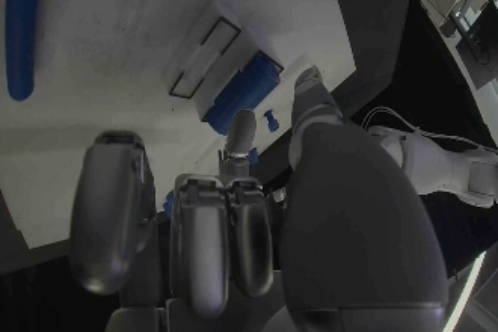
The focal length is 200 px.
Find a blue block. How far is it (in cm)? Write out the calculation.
Pixel: (243, 91)
Opposite edges: (229, 83), (256, 107)
Size in pixels = sqrt((256 - 229)**2 + (107 - 83)**2) = 36 px
True size ~ 2.6 cm
Depth = focal length * true size / size in pixels = 200 * 2.6 / 36 = 14.4 cm
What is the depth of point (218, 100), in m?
0.158
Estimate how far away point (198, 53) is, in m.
0.123
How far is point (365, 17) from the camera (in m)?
0.209
